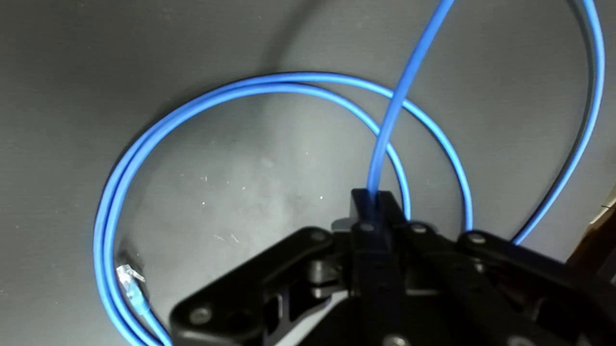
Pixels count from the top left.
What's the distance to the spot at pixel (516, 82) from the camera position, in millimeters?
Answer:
302 mm.
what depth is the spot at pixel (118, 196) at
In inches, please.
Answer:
8.9 in.
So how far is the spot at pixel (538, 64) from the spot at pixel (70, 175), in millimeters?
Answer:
369 mm.
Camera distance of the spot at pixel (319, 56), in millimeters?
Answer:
247 mm.
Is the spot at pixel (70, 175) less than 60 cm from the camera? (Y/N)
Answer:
Y.
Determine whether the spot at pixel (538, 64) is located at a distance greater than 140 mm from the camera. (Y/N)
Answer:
Y.
